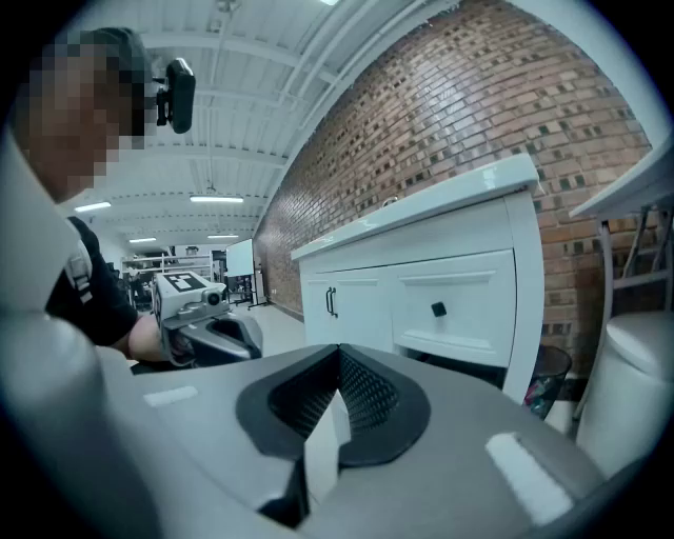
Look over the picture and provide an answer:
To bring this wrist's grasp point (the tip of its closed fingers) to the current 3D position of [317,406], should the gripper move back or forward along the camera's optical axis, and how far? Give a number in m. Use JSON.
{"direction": "back", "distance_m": 0.030}

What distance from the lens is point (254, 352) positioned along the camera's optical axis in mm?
129

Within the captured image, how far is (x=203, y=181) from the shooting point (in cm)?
238.3

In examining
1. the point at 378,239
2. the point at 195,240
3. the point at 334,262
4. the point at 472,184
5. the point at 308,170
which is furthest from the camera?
the point at 195,240

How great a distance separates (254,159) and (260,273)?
102.72 inches

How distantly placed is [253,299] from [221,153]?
3140 mm

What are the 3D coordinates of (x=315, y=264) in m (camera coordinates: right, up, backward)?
(-0.113, 0.011, -0.775)

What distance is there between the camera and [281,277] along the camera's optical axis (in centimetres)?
280.2

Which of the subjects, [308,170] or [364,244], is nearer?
[364,244]

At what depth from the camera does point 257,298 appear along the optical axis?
3600 mm

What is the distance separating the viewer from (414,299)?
0.36 meters

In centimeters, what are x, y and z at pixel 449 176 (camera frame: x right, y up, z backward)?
(50.6, 41.4, -58.2)

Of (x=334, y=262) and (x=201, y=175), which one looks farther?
(x=201, y=175)

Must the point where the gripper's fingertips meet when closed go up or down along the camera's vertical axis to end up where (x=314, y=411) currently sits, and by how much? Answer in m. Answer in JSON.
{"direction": "down", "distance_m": 0.031}

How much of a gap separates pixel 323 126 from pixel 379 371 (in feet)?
6.83

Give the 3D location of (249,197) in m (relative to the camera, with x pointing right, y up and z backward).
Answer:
(-2.119, 1.654, -3.315)

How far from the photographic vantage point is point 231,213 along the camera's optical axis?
3728 millimetres

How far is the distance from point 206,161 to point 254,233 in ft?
8.25

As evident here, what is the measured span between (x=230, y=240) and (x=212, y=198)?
1.98 metres

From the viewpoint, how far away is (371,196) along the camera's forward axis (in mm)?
1000

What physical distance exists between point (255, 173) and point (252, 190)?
0.61 m

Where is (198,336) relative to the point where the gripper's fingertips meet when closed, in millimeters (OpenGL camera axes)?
(-139, -20, -20)

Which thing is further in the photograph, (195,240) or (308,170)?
(195,240)

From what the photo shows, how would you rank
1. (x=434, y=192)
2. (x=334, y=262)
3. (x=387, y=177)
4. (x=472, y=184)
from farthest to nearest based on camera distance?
(x=387, y=177) > (x=334, y=262) > (x=434, y=192) > (x=472, y=184)

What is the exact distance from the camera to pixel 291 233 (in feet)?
7.41

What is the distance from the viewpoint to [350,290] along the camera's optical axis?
0.57 meters

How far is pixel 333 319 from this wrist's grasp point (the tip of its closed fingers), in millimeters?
598
